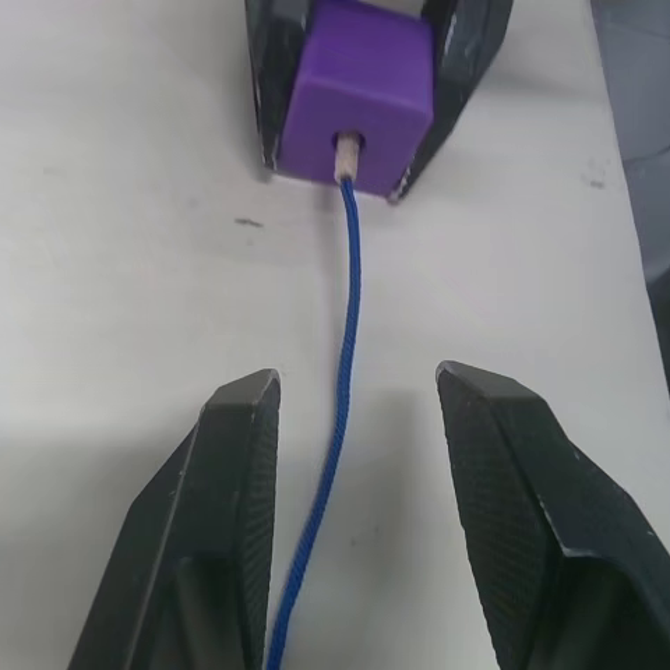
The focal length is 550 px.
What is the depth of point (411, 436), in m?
0.114
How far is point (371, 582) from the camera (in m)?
0.101
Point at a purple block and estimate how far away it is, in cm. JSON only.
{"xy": [365, 69], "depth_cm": 10.8}
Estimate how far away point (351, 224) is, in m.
0.121
